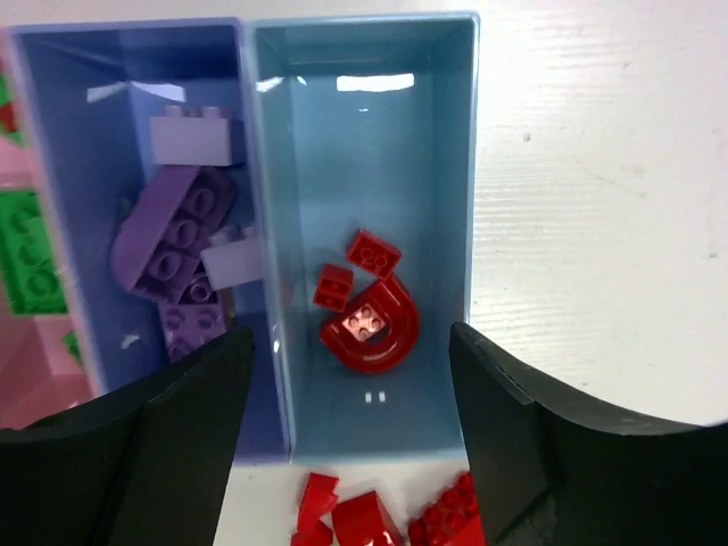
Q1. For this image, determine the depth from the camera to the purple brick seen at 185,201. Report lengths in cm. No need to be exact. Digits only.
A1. 19

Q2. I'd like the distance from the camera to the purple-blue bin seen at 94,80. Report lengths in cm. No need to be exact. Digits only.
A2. 18

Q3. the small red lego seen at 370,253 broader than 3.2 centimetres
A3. No.

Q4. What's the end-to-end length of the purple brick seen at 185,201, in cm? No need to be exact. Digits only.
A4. 6

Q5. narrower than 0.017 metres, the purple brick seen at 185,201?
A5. No.

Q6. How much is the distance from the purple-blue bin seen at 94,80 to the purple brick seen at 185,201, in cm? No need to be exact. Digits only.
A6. 6

